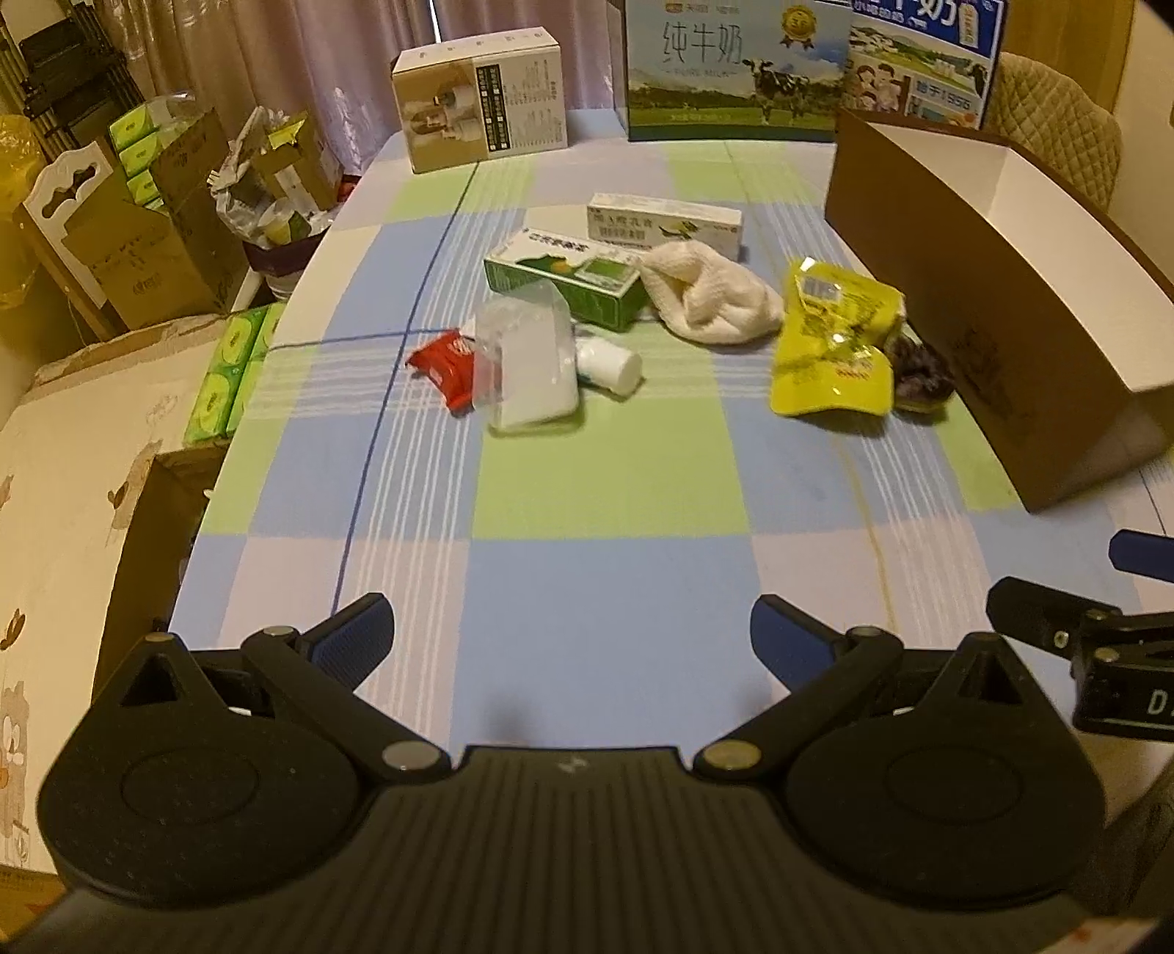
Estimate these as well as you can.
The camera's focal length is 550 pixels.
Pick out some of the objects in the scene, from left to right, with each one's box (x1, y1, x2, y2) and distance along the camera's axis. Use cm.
- brown open cardboard box: [64, 112, 248, 329], 80.7 cm
- brown open cardboard box: [92, 442, 227, 698], 54.9 cm
- brown open cardboard box: [252, 112, 343, 216], 86.2 cm
- red snack packet: [407, 329, 474, 412], 33.7 cm
- clear plastic container: [473, 281, 580, 432], 32.4 cm
- green milk carton box: [484, 227, 649, 331], 35.6 cm
- small white box: [587, 193, 743, 261], 40.2 cm
- green milk carton box: [606, 0, 853, 141], 47.6 cm
- white cloth: [640, 241, 784, 345], 33.3 cm
- yellow snack bag: [769, 258, 905, 416], 30.8 cm

